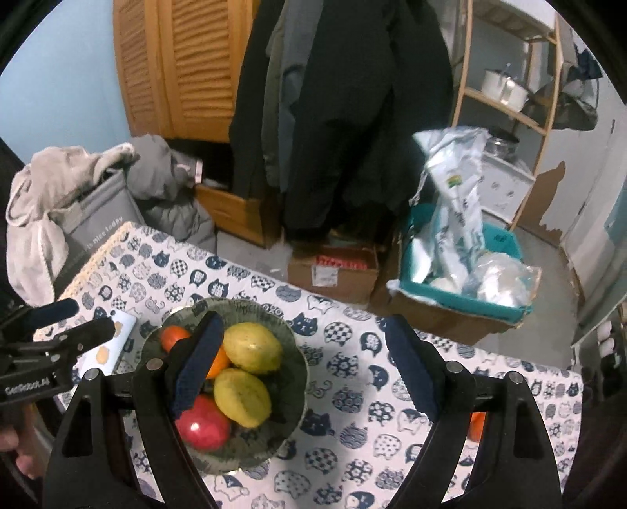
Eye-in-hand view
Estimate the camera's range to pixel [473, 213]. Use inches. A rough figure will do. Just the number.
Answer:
19
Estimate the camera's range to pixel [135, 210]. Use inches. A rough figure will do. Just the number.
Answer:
20
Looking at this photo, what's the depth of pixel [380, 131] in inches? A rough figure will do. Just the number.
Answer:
18
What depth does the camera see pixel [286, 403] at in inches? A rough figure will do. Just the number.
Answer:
11
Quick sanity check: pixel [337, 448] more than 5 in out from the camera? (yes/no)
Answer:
yes
